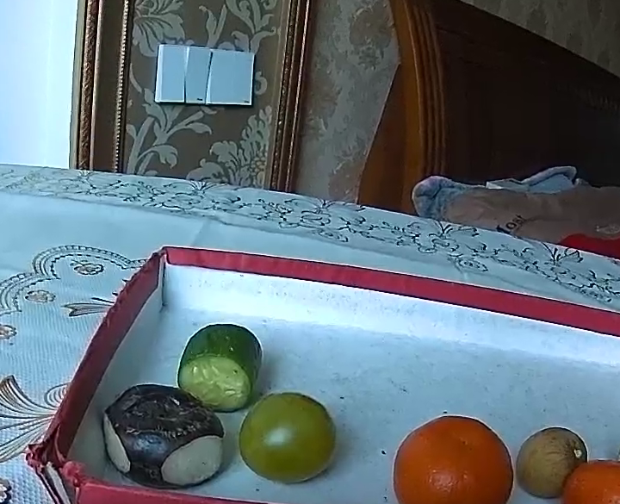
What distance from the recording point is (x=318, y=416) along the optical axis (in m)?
0.22

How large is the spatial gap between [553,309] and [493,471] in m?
0.19

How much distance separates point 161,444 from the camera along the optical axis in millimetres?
202

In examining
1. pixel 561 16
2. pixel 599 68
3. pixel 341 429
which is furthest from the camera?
pixel 599 68

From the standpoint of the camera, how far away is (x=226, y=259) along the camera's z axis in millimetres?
348

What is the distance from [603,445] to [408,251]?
0.28 metres

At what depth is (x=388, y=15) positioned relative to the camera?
4.217ft

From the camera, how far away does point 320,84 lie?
4.007 feet

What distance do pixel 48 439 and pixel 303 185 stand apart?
110.9cm

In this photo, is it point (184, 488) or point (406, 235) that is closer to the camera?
point (184, 488)

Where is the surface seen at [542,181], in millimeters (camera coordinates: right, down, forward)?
(595, -195, 1572)

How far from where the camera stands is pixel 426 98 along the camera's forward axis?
124.4 cm

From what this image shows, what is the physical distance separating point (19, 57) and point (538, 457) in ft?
2.75

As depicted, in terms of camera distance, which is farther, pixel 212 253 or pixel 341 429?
pixel 212 253

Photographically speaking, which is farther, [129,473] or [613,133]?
[613,133]

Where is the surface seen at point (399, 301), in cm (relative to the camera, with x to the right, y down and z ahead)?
(5.0, 2.7, 36.3)

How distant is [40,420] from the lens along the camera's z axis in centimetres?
23.7

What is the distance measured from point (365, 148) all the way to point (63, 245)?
995 millimetres

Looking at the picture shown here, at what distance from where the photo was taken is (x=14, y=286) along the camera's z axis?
0.35 m

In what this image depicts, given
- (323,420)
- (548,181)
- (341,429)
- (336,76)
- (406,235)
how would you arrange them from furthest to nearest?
(548,181) → (336,76) → (406,235) → (341,429) → (323,420)

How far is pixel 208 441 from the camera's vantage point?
21.2 cm

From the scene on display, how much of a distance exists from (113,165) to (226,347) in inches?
28.53

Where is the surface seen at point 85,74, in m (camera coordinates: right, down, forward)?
(-0.303, -0.259, 0.846)
